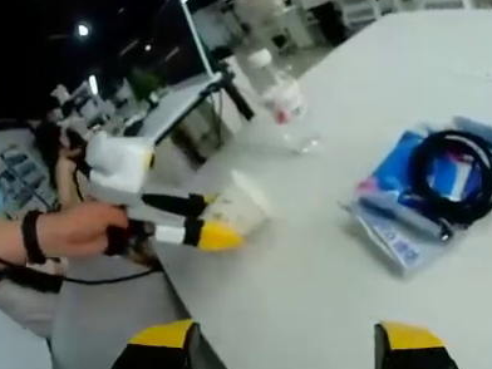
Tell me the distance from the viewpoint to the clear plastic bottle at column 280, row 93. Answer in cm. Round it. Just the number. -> 36
